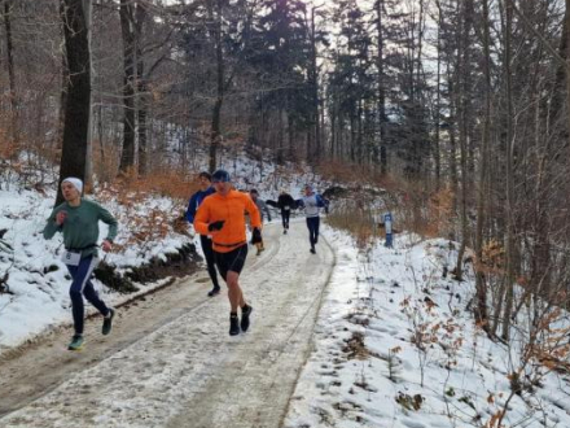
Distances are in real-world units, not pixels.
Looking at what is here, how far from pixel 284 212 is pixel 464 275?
9559 millimetres

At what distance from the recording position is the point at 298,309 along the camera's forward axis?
27.0 ft

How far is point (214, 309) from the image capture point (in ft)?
27.3

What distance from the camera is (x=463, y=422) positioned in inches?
198

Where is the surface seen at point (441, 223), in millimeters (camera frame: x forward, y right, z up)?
(18283, 5384, -356)

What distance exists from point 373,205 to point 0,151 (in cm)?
2094

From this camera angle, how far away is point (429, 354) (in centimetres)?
691

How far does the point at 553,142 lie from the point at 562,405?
5.22 metres

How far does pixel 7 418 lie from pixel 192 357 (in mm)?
2078

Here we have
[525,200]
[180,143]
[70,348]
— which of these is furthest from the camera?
[180,143]

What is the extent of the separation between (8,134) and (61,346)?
9.33 m

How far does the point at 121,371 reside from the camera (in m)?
5.31

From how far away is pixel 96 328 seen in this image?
7076mm

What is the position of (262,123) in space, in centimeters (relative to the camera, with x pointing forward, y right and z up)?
(5087, -228, 871)

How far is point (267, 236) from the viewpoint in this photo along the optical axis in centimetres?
2064

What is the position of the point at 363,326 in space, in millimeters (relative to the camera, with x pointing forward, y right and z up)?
(7337, 1096, -1587)

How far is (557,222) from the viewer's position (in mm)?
8878

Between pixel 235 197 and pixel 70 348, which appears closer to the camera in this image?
pixel 70 348

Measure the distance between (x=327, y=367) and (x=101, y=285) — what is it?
16.2 ft

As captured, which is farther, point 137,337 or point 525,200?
point 525,200

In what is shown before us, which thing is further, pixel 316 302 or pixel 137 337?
pixel 316 302

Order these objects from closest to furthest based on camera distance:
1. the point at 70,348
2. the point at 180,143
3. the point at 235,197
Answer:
the point at 70,348, the point at 235,197, the point at 180,143

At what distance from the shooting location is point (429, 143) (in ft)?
117
